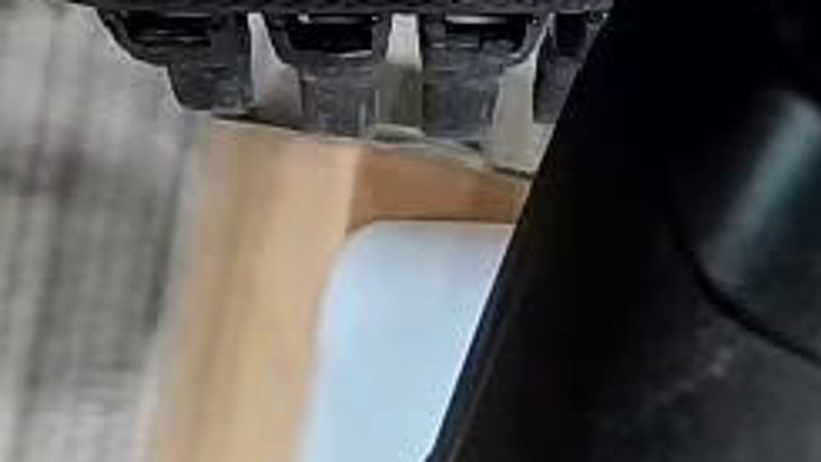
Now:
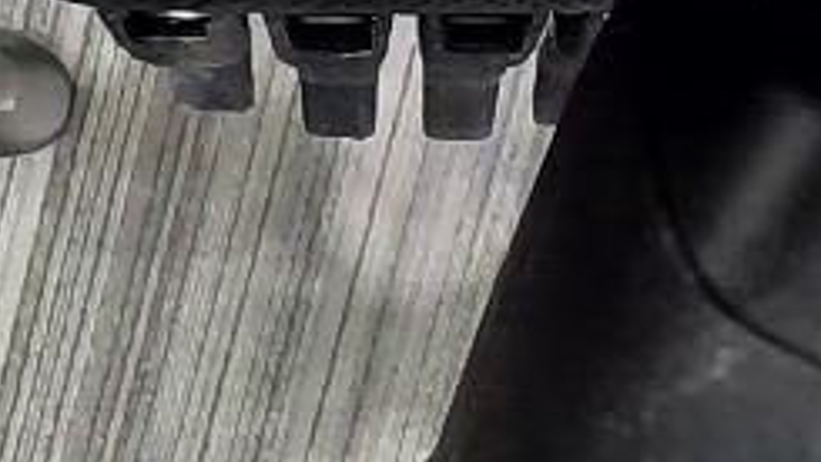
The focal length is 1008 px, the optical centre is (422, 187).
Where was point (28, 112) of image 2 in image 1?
out of view
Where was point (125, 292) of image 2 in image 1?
out of view
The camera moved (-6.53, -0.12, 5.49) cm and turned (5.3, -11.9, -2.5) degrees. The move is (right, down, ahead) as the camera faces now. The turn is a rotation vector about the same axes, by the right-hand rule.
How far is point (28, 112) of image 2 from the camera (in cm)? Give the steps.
Same point in image 1: out of view, so can't triangulate
Estimated depth ≈ 52.4 cm
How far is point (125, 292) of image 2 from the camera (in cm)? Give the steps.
Same point in image 1: out of view, so can't triangulate
Estimated depth ≈ 56.4 cm
